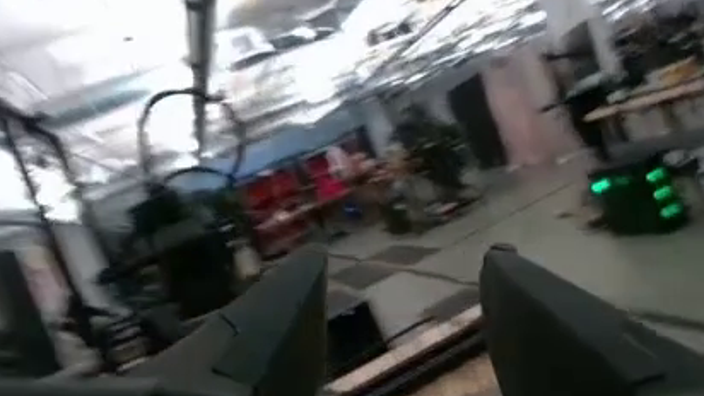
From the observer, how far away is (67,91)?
15.954 feet

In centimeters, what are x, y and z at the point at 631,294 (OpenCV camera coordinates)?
(153.4, 52.9, 303.5)

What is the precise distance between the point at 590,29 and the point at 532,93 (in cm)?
129.0

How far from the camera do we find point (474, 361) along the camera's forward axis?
805 mm

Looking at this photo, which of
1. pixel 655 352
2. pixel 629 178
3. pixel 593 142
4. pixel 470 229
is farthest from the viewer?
pixel 470 229

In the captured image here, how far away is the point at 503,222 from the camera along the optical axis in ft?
17.93

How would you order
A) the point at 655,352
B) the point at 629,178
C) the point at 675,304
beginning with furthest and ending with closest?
the point at 629,178, the point at 675,304, the point at 655,352

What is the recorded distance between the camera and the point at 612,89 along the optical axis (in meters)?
4.39

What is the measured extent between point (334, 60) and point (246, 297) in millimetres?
5880

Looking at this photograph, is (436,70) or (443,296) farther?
(436,70)

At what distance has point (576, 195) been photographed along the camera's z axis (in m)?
5.39

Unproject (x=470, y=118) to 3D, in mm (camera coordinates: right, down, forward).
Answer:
(1292, -867, 6001)

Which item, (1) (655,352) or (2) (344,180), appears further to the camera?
(2) (344,180)

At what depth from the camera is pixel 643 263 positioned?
336.2 centimetres

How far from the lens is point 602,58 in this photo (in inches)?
176.17

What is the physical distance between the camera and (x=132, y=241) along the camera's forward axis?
1.717 ft

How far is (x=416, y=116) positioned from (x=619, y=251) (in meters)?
2.80

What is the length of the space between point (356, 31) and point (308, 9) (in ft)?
2.32

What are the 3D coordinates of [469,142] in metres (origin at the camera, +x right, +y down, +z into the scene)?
(1.278, -0.609, 6.032)

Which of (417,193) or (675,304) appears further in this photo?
(417,193)

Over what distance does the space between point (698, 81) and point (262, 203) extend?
401.7 cm

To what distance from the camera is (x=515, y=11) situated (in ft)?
18.70

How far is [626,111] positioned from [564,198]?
4.972 ft
